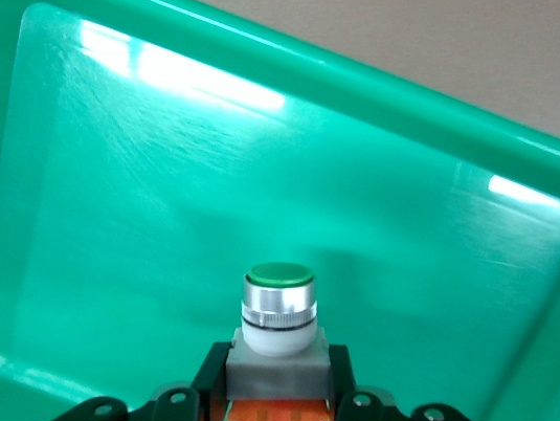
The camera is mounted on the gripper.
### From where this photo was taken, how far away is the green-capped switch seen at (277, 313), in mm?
139

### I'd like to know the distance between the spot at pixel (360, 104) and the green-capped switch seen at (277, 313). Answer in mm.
100

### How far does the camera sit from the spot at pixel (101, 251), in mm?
224

